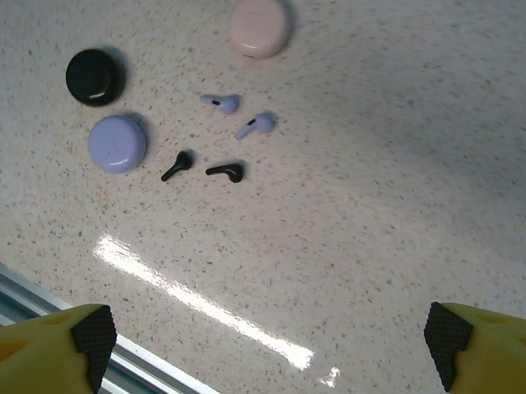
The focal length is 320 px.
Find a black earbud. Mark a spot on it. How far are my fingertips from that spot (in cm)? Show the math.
Where the fingertips would meet: pixel (268, 319), depth ≈ 9.3 cm
Black earbud: pixel (234, 170), depth ≈ 26.1 cm
Forward = object depth − fingertip depth = 26.1 − 9.3 = 16.8 cm
Right of the fingertips ≈ -2.5 cm
Down from the fingertips ≈ -5.9 cm
Straight-line distance = √(forward² + right² + down²) = √(16.8² + (-2.5)² + (-5.9)²) = 18.0 cm
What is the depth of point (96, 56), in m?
0.268
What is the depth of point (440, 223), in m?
0.252
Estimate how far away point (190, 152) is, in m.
0.278
